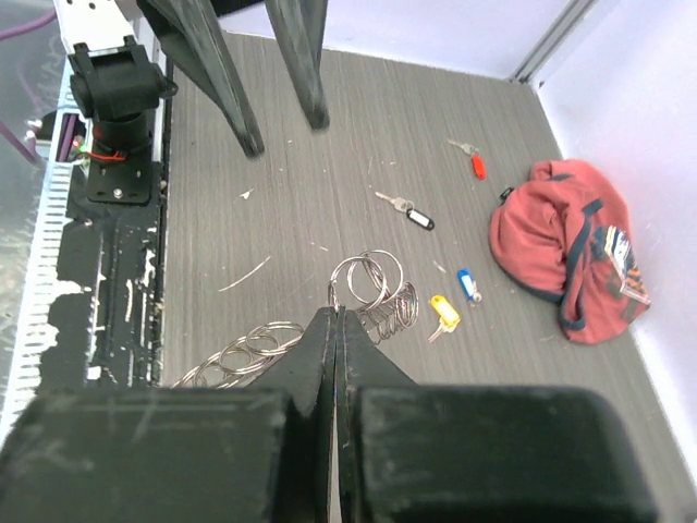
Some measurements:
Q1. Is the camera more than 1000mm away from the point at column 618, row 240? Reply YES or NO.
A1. NO

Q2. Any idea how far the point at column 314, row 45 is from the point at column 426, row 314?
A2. ~495mm

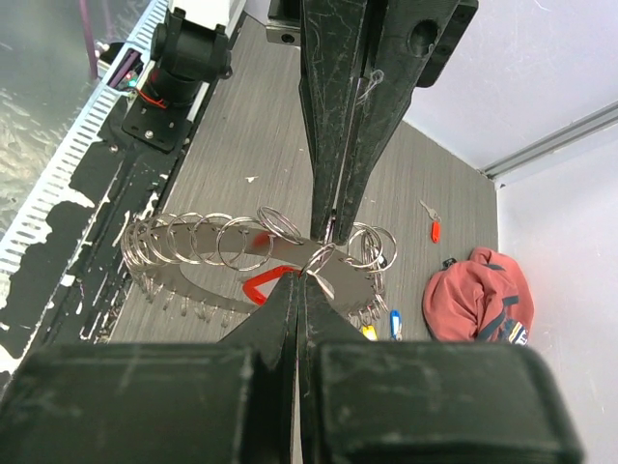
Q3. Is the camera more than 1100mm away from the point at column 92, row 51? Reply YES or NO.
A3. NO

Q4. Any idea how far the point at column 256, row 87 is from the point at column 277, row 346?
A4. ~639mm

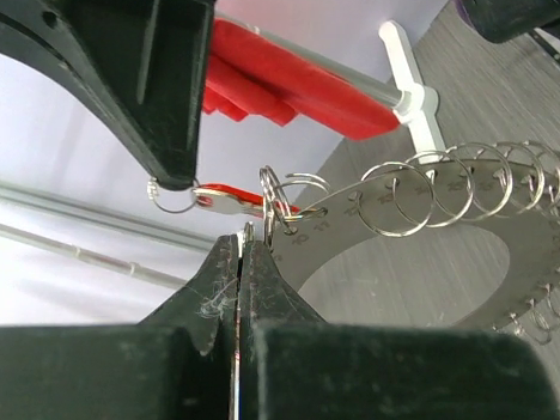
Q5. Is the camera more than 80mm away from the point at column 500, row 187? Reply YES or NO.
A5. YES

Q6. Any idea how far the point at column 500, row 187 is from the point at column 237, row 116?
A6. ~383mm

